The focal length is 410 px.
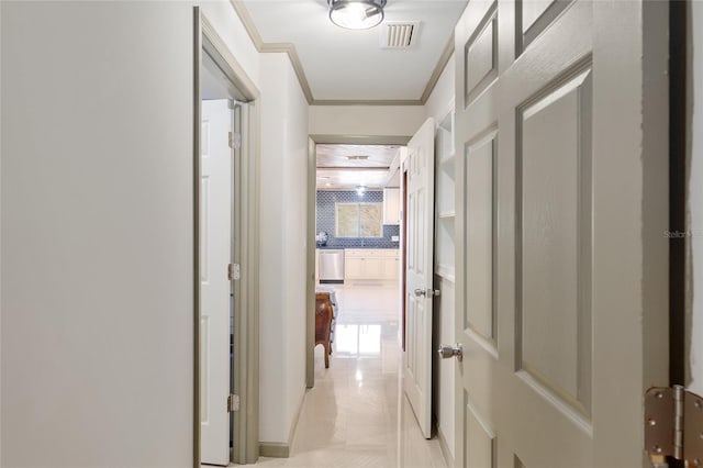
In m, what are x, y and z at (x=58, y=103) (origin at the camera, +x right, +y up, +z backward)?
(-0.55, 0.24, -0.76)

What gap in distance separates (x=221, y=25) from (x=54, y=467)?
62.9 inches

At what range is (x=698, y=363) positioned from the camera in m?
0.49

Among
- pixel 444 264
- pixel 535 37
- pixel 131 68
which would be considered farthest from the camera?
pixel 444 264

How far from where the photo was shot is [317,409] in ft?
10.0

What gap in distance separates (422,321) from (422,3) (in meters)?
1.87

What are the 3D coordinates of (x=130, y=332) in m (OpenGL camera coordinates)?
(-0.55, -0.24, -1.00)

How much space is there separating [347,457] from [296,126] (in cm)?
212

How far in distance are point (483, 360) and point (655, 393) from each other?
0.59m

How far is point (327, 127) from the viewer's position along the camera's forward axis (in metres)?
3.39

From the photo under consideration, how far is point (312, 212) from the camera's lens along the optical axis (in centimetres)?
338

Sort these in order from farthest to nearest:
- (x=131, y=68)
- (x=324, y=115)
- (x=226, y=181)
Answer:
(x=324, y=115)
(x=226, y=181)
(x=131, y=68)

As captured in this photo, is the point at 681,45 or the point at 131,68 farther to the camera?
the point at 131,68

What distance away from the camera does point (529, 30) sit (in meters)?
0.85

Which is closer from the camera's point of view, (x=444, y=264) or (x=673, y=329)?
(x=673, y=329)

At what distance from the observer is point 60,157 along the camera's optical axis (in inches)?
30.1

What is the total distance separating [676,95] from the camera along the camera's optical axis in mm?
501

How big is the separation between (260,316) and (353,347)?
8.10ft

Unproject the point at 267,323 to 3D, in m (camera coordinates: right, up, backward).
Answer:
(-0.50, -0.53, -2.41)

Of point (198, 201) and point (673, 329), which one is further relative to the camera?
point (198, 201)

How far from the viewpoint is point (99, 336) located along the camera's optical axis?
34.9 inches

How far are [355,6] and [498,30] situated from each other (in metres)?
1.09

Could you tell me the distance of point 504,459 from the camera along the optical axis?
0.95m
